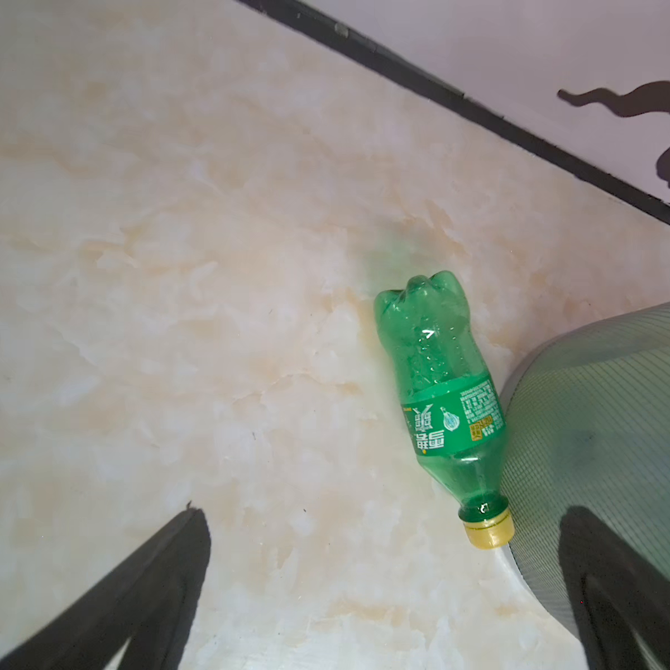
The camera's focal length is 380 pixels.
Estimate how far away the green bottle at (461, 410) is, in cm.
23.3
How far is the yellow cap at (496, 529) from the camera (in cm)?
23.4
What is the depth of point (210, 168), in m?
0.260
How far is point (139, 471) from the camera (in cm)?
22.2
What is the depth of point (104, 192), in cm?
24.1
